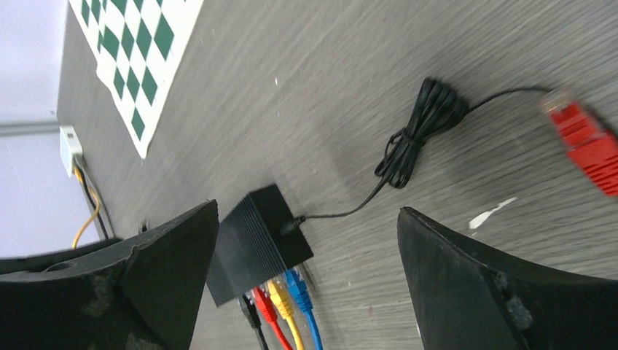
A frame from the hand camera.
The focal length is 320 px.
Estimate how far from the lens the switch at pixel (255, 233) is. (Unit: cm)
Approximately 24.5 cm
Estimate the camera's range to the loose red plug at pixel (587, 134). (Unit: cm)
Approximately 11.6 cm
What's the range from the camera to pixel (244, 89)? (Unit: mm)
Approximately 262 mm
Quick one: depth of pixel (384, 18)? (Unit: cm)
Approximately 16.9 cm
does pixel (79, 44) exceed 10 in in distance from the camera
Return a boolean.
True
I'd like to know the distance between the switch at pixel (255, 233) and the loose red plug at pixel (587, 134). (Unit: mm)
Approximately 204 mm
